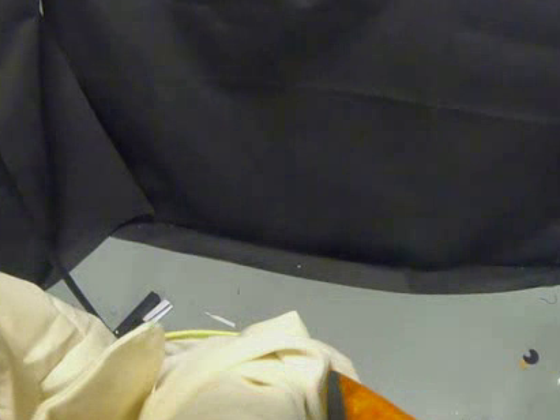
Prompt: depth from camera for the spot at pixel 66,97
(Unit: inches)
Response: 30.5 inches

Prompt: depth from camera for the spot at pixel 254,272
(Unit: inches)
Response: 37.9 inches

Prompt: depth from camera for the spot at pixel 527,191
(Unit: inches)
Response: 30.2 inches

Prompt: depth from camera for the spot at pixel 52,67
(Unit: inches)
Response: 29.3 inches

